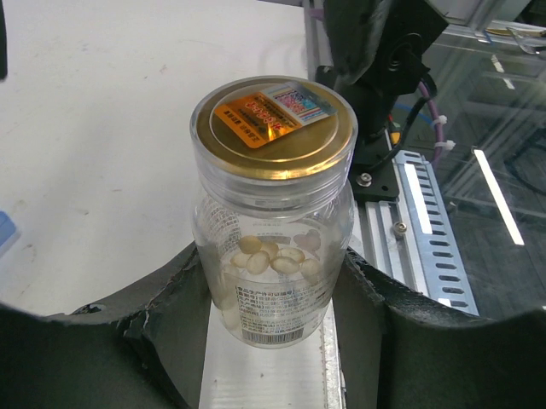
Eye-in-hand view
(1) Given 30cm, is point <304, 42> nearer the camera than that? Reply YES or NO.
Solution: NO
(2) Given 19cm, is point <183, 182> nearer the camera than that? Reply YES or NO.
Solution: NO
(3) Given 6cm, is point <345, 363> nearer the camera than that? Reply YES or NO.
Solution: NO
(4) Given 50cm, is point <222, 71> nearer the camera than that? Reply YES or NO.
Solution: YES
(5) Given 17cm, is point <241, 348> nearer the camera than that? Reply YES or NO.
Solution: NO
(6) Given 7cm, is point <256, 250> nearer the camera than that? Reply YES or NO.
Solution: NO
